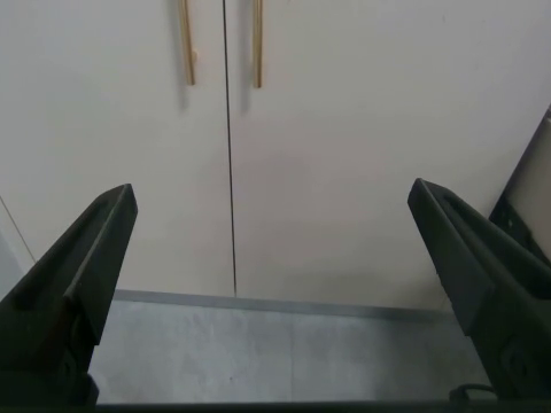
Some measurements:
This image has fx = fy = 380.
> How far away from the viewer does the point at [409, 108] sit?
about 18.7 in
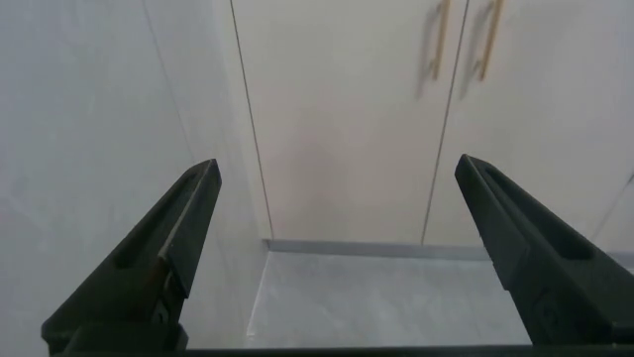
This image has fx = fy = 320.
> How far away from the viewer does the point at [245, 43] sit?
about 23.3 in
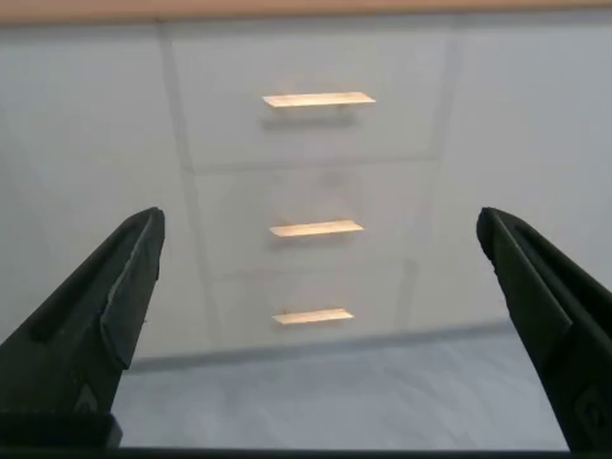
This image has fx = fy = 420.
> How far away from the viewer does the point at [467, 98] sit?
about 25.2 in
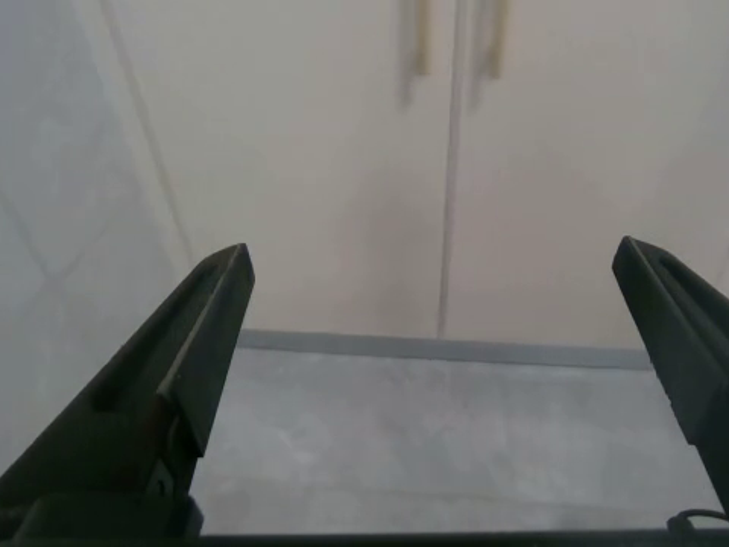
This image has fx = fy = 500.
> How far away from the viewer does the point at [249, 155] sit?
about 26.2 in
